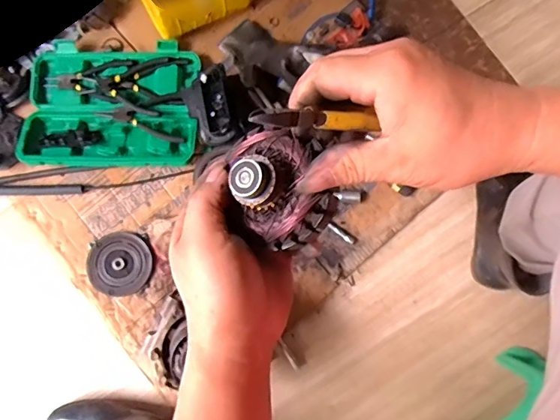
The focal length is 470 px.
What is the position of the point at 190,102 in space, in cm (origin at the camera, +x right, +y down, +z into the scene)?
(-14.9, -17.9, 77.7)

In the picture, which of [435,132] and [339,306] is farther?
[339,306]

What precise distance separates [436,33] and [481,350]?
0.550m

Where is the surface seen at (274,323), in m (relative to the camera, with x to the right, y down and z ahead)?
(-0.004, 0.072, 0.296)

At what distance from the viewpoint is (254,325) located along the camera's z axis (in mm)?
278

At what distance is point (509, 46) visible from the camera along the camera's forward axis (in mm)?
838

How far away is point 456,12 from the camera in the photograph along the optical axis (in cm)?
85.5

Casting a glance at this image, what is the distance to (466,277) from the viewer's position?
778 millimetres

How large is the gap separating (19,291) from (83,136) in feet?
4.642

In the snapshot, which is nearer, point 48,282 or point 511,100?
point 511,100

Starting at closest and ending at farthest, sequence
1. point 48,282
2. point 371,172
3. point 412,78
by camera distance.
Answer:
1. point 412,78
2. point 371,172
3. point 48,282

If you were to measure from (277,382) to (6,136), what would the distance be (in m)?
0.640

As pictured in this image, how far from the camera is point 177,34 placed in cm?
81.3

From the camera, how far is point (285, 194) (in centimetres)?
27.9

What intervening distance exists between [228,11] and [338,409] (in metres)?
0.693

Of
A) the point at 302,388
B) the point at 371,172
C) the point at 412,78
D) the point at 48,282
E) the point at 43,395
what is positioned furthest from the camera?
the point at 48,282

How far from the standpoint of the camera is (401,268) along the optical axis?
77.5 centimetres

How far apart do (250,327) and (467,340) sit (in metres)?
0.598

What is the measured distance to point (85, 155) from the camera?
2.622 ft

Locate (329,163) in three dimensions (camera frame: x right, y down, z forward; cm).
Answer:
(2.7, -2.6, 25.6)

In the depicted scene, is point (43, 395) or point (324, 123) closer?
point (324, 123)

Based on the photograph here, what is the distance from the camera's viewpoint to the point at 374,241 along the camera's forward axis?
2.550 ft

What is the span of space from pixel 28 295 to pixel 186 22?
157.2 cm
